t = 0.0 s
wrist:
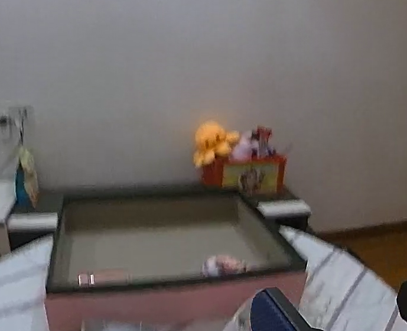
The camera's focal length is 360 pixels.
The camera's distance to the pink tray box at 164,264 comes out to 44 cm.
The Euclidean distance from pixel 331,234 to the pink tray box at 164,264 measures 168 cm.
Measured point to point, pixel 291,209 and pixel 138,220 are 96 cm apart.
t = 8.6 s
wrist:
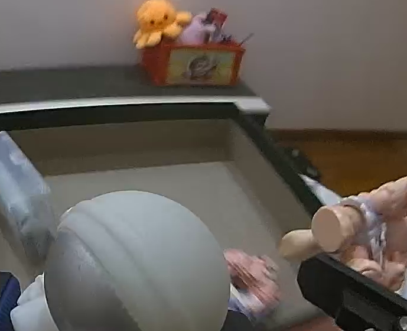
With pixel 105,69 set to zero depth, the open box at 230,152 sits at -86 cm.
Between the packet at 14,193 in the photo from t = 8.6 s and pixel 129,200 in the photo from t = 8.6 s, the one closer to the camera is pixel 129,200 in the photo from t = 8.6 s.
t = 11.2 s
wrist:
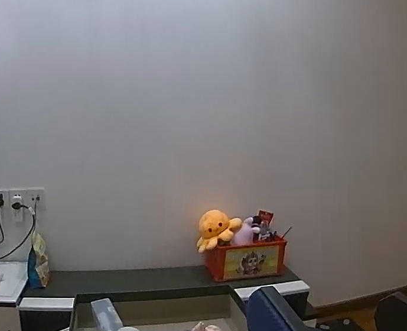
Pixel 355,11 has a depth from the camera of 177 cm.
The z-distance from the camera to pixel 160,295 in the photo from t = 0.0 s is 32 cm.
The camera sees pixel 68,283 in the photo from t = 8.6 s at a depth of 7 cm.
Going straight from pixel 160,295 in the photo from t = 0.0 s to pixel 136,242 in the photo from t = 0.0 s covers 17 cm.
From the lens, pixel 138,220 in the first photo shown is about 53 cm away.
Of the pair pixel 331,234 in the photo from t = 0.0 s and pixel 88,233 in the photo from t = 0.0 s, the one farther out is pixel 331,234 in the photo from t = 0.0 s.
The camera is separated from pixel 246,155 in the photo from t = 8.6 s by 35 cm.
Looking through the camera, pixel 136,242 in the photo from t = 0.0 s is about 48 cm away.
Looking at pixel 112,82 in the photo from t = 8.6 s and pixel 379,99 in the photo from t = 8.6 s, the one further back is pixel 379,99 in the photo from t = 8.6 s.
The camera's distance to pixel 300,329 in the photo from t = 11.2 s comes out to 9 cm.
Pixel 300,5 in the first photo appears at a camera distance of 153 cm.
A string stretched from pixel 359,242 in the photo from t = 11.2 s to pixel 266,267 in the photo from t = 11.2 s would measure 72 cm.
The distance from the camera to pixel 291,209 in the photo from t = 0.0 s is 137 cm.
